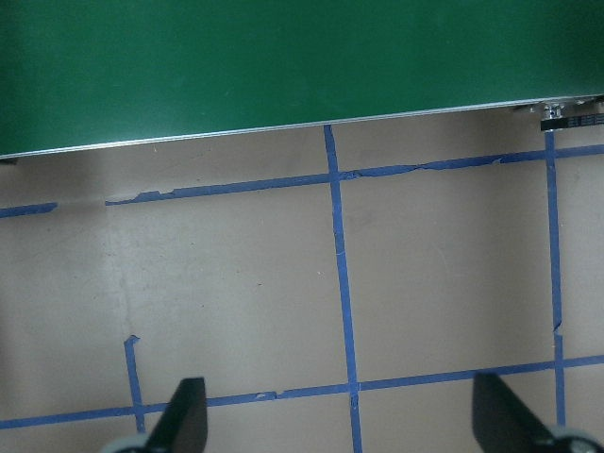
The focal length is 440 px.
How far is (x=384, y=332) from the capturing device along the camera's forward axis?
1.621 ft

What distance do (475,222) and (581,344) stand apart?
7.58 inches

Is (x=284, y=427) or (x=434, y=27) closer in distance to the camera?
(x=434, y=27)

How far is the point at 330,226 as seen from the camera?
48.1cm

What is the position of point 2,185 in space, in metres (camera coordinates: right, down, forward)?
(-0.327, -0.044, 0.469)

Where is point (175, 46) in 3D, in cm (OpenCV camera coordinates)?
(-11.4, -15.6, 38.0)

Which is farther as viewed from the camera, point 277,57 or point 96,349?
point 96,349

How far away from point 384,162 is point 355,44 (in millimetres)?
135

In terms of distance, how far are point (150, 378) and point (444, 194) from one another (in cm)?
38.8

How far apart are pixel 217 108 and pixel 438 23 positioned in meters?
0.210

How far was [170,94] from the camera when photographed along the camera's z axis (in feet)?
1.258

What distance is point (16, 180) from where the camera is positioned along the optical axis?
0.469 metres

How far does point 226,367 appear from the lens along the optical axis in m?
0.495

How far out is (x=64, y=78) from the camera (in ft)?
1.252

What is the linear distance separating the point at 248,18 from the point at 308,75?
2.81 inches

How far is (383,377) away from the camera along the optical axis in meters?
0.499

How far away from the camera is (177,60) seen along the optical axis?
38.1 cm

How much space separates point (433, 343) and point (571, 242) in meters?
0.192

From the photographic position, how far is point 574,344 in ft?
1.641

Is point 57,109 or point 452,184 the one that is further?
point 452,184

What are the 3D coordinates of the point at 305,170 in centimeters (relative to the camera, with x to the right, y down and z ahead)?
(-0.1, -6.0, 47.4)
